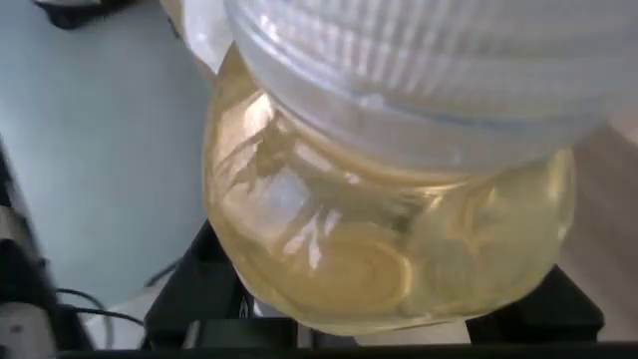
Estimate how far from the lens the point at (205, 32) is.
That's 53.5 cm.
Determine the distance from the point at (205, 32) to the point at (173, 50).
Roughly 133.2 cm.
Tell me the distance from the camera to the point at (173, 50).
Approximately 167.1 cm.
